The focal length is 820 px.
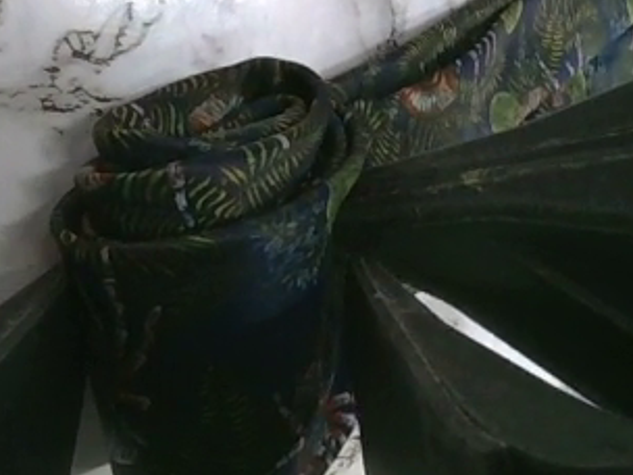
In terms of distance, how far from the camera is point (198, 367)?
0.131 metres

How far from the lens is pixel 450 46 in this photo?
0.220m

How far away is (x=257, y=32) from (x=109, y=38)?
1.52 inches

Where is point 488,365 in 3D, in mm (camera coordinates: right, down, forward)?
(19, 14, 96)

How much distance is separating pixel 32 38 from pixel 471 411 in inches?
3.92

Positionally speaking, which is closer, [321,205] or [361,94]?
[321,205]

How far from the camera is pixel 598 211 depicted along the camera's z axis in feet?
0.407

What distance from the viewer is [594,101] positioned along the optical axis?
137 millimetres

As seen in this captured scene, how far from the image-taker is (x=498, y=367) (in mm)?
95

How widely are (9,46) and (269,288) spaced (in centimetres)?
6.1

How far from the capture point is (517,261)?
14.4 centimetres

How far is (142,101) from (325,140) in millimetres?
33

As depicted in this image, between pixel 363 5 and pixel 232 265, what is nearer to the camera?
pixel 232 265

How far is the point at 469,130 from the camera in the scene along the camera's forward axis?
22.3 centimetres

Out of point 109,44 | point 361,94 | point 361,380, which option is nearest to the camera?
point 361,380

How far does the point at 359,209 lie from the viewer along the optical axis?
0.153 m

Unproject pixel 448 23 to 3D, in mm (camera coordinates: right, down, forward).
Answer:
(36, -58, 223)

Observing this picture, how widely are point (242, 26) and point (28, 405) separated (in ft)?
0.364

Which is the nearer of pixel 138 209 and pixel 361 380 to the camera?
pixel 361 380

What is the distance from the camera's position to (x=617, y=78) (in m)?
0.298

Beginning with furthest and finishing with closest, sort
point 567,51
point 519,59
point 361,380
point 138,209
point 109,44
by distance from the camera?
1. point 567,51
2. point 519,59
3. point 109,44
4. point 138,209
5. point 361,380

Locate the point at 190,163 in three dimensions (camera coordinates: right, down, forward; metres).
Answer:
(-0.019, -0.011, 0.124)

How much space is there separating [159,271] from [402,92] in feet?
0.325
